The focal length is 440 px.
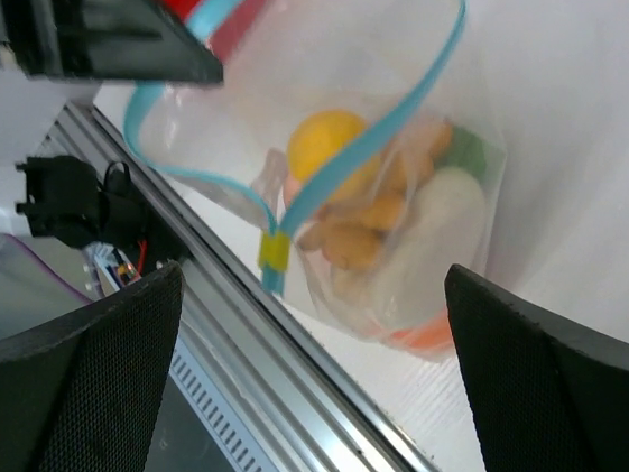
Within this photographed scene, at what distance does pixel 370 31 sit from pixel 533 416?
45.3cm

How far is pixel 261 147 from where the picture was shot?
507 mm

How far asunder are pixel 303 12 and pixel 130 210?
315mm

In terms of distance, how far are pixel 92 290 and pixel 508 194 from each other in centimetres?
53.8

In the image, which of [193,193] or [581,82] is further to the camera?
[193,193]

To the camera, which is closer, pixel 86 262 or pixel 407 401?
pixel 407 401

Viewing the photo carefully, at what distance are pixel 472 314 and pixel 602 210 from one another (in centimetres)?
27.1

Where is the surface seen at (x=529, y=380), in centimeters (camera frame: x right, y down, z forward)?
(4.6, 3.1, 9.3)

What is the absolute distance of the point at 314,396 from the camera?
41.6 centimetres

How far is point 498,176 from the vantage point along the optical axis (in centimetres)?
37.5

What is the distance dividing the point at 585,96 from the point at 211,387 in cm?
45.0

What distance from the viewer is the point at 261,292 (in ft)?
1.54

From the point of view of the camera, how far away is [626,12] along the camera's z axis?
354 millimetres

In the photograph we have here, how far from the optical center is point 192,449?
0.47 metres

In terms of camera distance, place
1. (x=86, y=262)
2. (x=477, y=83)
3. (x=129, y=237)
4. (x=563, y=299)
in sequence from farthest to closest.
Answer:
1. (x=86, y=262)
2. (x=129, y=237)
3. (x=477, y=83)
4. (x=563, y=299)

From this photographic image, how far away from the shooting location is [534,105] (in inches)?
14.67

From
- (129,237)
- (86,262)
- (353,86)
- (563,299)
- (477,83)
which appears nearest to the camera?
(563,299)

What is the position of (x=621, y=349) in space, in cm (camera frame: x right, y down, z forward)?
(6.2, 2.3, 8.7)

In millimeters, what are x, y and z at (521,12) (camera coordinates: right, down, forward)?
(185, -199, 394)

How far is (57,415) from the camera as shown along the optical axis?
8.0 cm

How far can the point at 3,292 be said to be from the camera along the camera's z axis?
712mm

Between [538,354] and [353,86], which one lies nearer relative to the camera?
[538,354]

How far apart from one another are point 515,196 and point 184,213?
37.6cm
